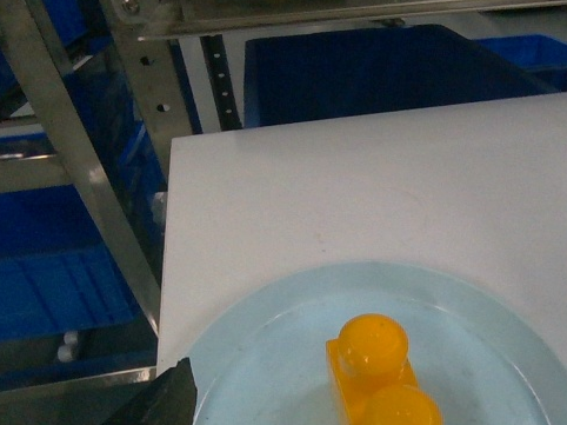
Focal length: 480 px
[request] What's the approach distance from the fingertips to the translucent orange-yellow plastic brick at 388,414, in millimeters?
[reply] roughly 34mm
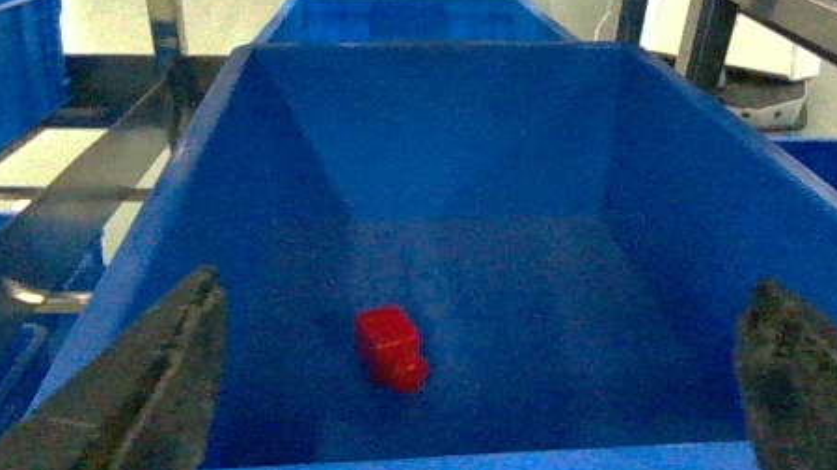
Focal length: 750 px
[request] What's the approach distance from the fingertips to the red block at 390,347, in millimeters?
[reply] roughly 265mm
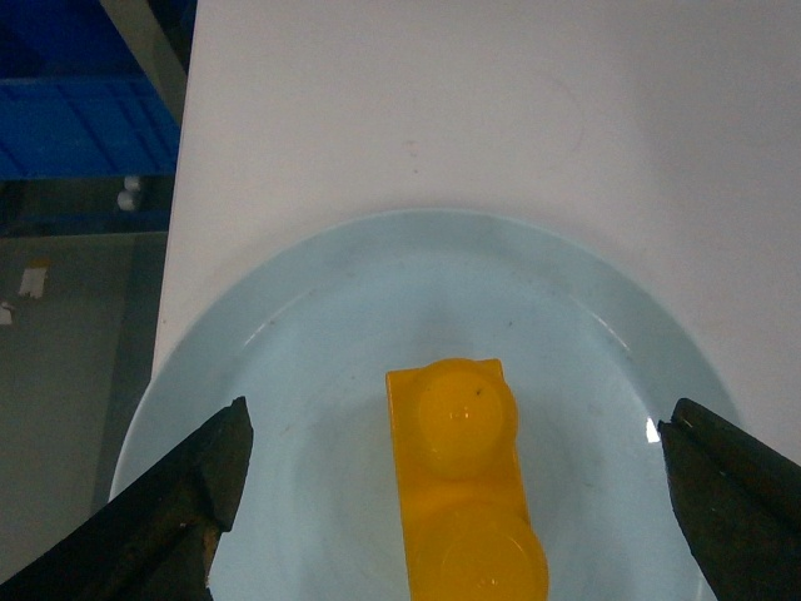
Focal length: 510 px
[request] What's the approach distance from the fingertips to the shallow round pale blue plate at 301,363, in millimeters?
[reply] roughly 61mm
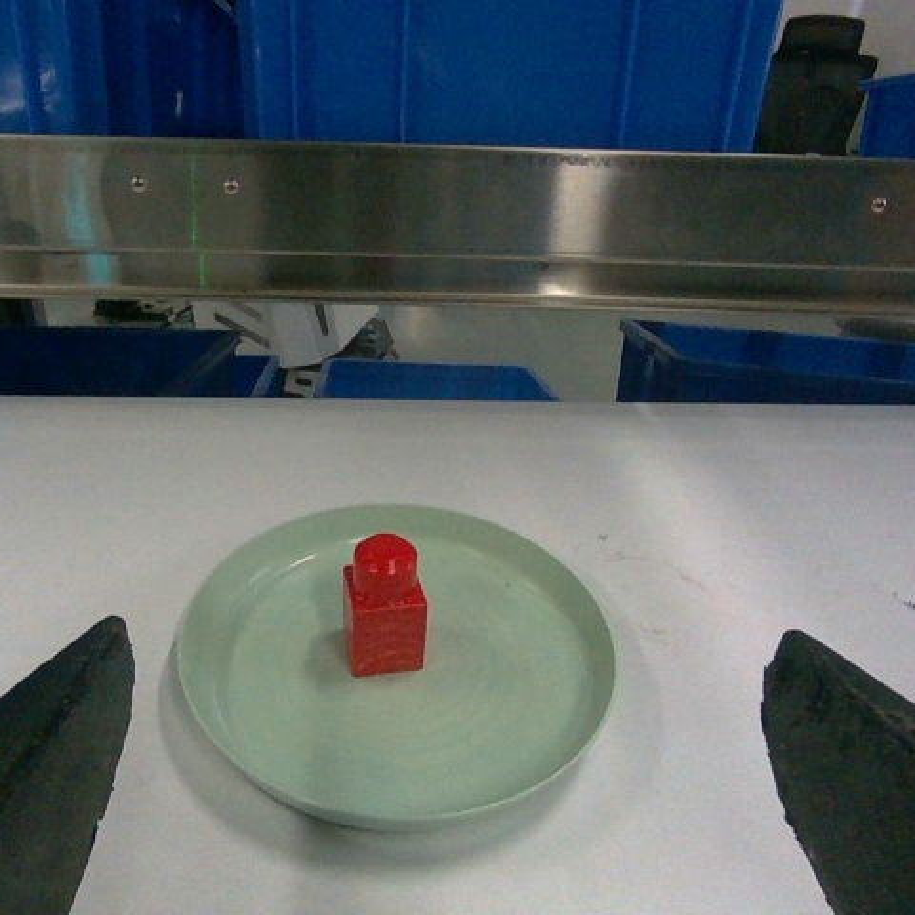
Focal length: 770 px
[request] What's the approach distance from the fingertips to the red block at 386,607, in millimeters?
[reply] roughly 160mm
